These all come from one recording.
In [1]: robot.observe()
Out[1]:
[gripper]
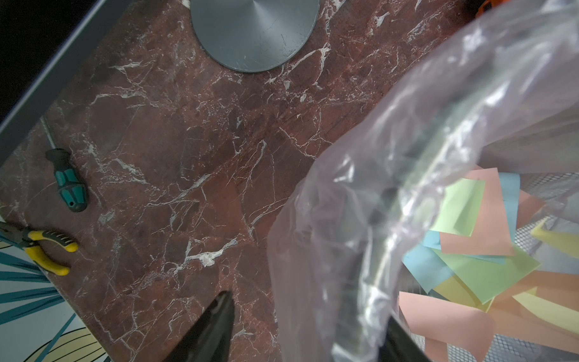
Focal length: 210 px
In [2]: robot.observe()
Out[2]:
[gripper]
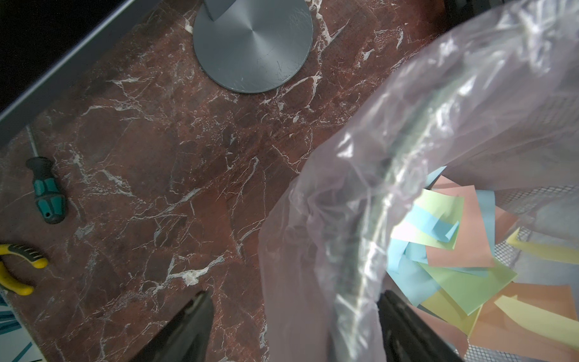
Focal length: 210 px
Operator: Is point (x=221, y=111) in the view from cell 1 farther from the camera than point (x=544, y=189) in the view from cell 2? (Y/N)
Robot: Y
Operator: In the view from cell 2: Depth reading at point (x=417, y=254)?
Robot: Approx. 0.218 m
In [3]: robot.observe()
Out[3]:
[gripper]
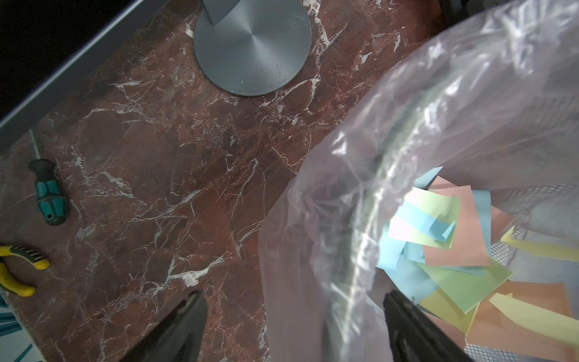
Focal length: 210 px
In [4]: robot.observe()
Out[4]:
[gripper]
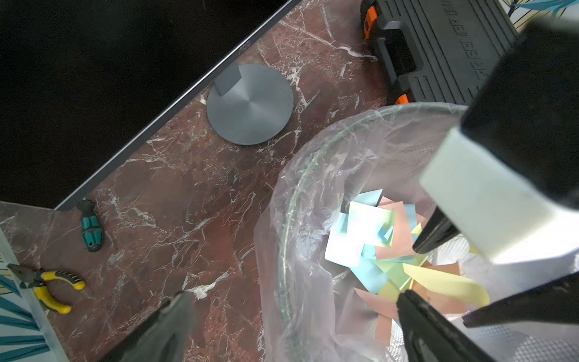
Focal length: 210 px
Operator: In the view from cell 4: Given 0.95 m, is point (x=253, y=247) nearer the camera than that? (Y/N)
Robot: Y
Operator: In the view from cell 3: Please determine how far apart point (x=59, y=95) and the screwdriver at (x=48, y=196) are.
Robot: Approx. 0.242 m
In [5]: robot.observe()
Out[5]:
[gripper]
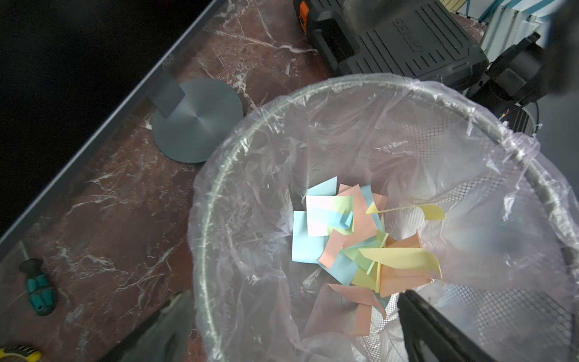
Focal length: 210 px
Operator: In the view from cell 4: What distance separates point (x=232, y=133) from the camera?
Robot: Approx. 0.468 m
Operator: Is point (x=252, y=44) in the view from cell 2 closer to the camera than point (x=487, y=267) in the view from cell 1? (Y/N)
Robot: N
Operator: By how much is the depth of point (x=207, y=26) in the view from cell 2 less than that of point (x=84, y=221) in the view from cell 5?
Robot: 0.077 m
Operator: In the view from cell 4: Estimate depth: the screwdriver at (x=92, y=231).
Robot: Approx. 0.412 m
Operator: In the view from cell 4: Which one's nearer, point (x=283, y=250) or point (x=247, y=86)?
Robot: Point (x=283, y=250)
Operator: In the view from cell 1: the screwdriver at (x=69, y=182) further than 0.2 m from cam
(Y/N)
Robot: Y
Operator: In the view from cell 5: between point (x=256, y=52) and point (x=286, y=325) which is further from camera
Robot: Point (x=256, y=52)
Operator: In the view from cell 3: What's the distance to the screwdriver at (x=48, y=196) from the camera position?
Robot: Approx. 0.326 m
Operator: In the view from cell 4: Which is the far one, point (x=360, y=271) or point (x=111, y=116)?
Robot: Point (x=360, y=271)
